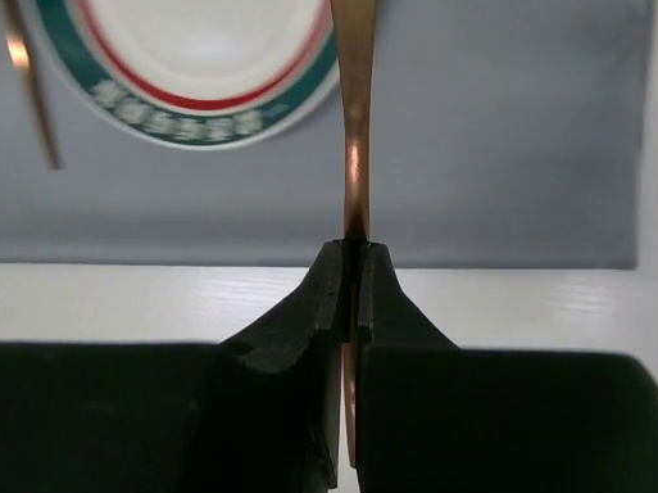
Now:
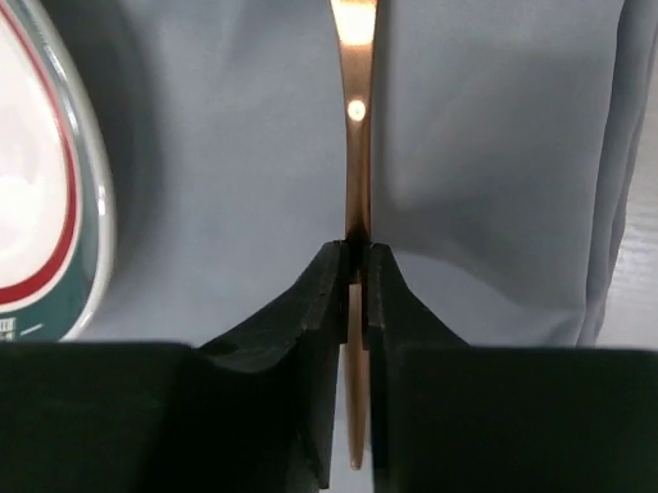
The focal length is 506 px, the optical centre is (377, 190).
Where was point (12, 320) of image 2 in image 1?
[256, 113]
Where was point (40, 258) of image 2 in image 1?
[285, 64]
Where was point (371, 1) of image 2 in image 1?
moved
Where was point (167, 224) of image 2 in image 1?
[384, 25]
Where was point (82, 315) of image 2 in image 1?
[330, 80]
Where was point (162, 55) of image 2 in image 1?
out of view
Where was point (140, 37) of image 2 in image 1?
out of view
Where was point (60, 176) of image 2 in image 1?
out of view
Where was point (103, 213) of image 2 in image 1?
out of view
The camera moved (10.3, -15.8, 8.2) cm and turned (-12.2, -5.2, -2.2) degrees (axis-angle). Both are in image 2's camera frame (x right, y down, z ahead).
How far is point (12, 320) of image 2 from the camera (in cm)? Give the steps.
Same point in image 1: (256, 113)
Lens distortion: small
Corrected for the turn = (256, 113) rotated by (12.2, 5.2, 2.2) degrees = (304, -4)
Shift in y = -4 - 320 = -324 px
Pixels from centre = -4 - 190 = -194 px
Depth = (focal length * move down - pixels from centre * move ahead) / shift = (506 * (-15.8) - (-194) * 8.2) / (-324) = (-7994.8 - (-1590.8)) / (-324) = -6404 / (-324) = 19.8 cm
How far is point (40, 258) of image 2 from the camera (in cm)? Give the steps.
Same point in image 1: (285, 64)
Lens distortion: small
Corrected for the turn = (285, 64) rotated by (12.2, 5.2, 2.2) degrees = (334, -59)
Shift in y = -59 - 258 = -317 px
Pixels from centre = -59 - 190 = -249 px
Depth = (focal length * move down - pixels from centre * move ahead) / shift = (506 * (-15.8) - (-249) * 8.2) / (-317) = (-7994.8 - (-2041.8)) / (-317) = -5953 / (-317) = 18.8 cm
